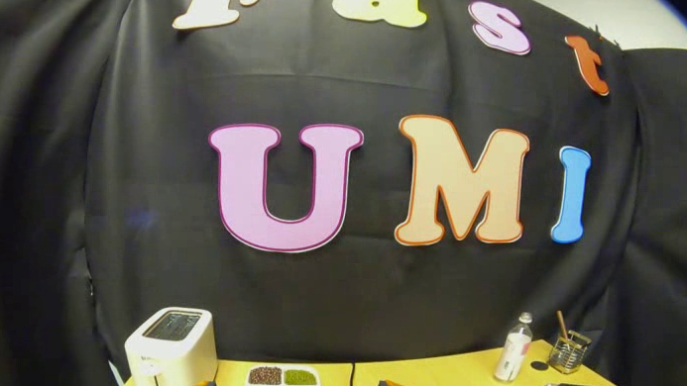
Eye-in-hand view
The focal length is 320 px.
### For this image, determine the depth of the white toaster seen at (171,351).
37.4 centimetres

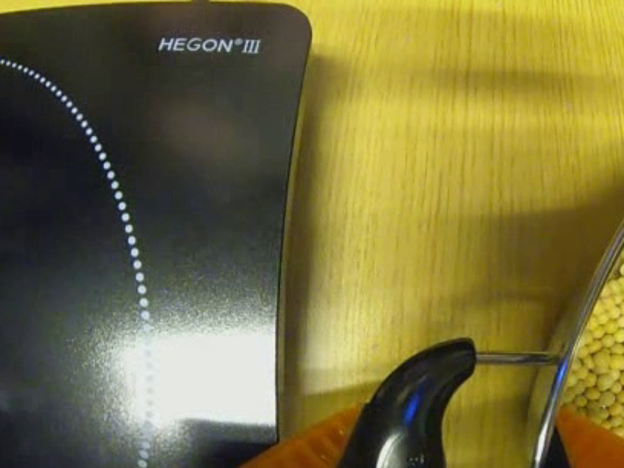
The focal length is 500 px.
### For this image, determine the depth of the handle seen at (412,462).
11.7 centimetres

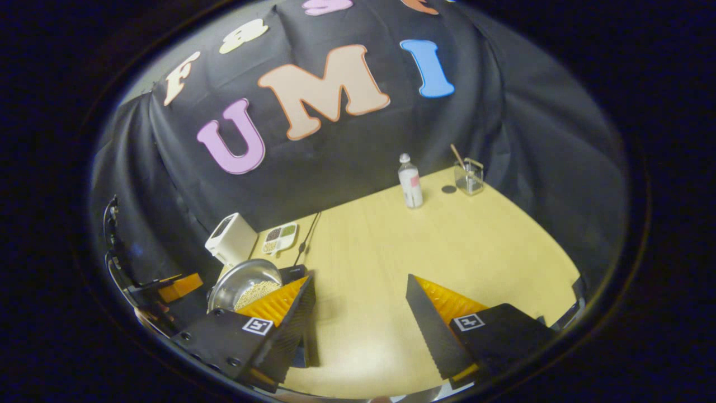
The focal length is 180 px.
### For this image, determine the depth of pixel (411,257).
36.7 centimetres

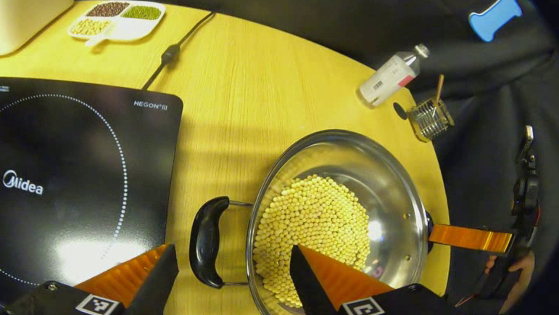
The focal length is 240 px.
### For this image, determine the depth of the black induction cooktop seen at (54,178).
12.9 centimetres

